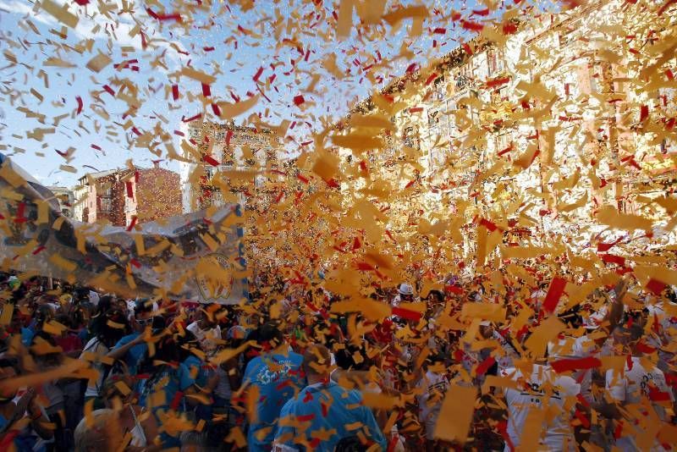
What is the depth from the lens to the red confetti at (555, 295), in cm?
262.5
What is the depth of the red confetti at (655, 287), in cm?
254.7
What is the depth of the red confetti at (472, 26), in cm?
373.2
